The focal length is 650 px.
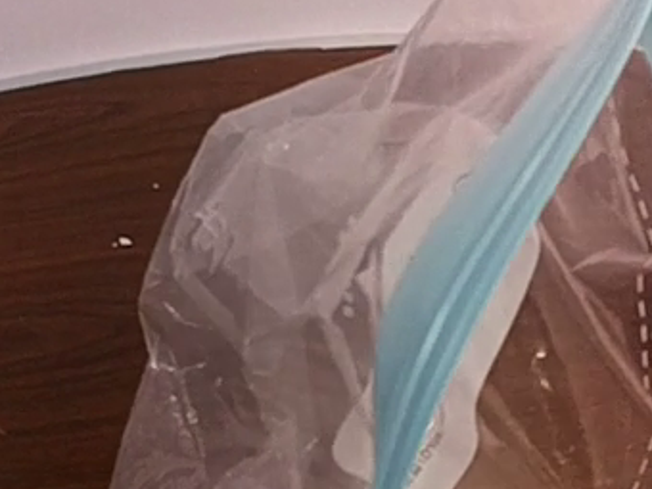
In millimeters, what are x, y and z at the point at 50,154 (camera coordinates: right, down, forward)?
(-202, -69, 445)

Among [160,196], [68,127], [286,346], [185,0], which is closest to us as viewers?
[286,346]

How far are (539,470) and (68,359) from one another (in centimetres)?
27.7

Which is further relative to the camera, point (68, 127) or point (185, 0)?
point (185, 0)

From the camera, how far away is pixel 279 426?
1.095 ft

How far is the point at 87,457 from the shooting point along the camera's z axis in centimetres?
31.7

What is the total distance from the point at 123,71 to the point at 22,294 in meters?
0.21

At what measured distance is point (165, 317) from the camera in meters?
0.37

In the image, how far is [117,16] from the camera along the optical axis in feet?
1.61

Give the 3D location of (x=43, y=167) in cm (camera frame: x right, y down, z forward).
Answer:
(-20.4, -5.8, 43.6)

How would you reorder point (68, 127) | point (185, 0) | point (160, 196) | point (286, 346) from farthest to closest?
point (185, 0) → point (68, 127) → point (160, 196) → point (286, 346)

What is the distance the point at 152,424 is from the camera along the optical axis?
330 millimetres

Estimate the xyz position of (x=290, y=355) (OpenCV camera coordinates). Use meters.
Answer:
(-0.020, 0.062, 0.359)

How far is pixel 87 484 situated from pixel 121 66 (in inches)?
13.30

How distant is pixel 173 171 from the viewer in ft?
1.43

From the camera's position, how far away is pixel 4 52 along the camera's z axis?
0.49 m

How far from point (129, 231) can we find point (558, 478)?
30.3 centimetres

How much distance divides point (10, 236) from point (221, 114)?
175mm

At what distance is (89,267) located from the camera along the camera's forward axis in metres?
0.39

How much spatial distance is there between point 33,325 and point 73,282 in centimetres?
3.7

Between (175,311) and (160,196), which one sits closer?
(175,311)

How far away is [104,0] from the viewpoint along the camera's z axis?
47.6 cm
